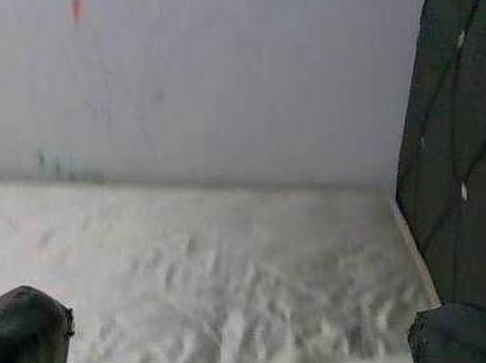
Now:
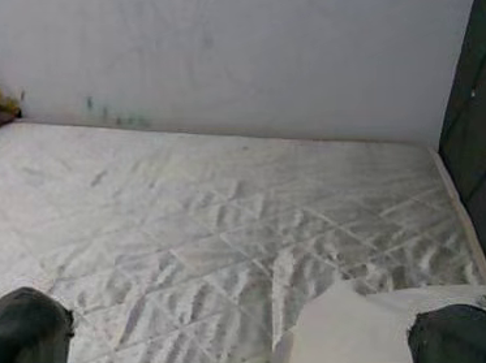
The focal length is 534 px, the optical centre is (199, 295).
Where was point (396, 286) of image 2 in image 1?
[351, 348]
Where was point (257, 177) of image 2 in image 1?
[210, 232]
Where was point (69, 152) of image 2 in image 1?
[18, 211]
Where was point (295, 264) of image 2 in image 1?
[245, 327]
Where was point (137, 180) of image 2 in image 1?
[85, 239]
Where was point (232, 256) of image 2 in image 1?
[179, 321]
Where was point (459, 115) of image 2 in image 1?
[411, 162]
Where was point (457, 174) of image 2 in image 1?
[414, 223]
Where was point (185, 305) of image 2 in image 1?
out of view
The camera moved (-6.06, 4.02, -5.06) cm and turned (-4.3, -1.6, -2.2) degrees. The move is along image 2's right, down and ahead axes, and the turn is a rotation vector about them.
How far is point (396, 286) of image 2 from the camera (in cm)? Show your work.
Match in image 1: (351, 348)
Lens distortion: small
With the camera's turn undone = (351, 348) rotated by (4.3, 1.6, 2.2) degrees = (365, 314)
Parallax in x = 365 - 396 = -31 px
Pixels from centre = 365 - 199 = 166 px
Depth = (focal length * move right - pixels from centre * move ahead) / parallax = (534 * (-6.06) - 166 * (-5.06)) / (-31) = (-3236.04 - (-839.96)) / (-31) = -2396.08 / (-31) = 77.3 cm
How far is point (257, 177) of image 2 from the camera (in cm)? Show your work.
Match in image 1: (210, 232)
Lens distortion: small
With the camera's turn undone = (210, 232) rotated by (4.3, 1.6, 2.2) degrees = (228, 192)
Parallax in x = 228 - 257 = -29 px
Pixels from centre = 228 - 199 = 29 px
Depth = (focal length * move right - pixels from centre * move ahead) / parallax = (534 * (-6.06) - 29 * (-5.06)) / (-29) = (-3236.04 - (-146.74)) / (-29) = -3089.3 / (-29) = 106.5 cm
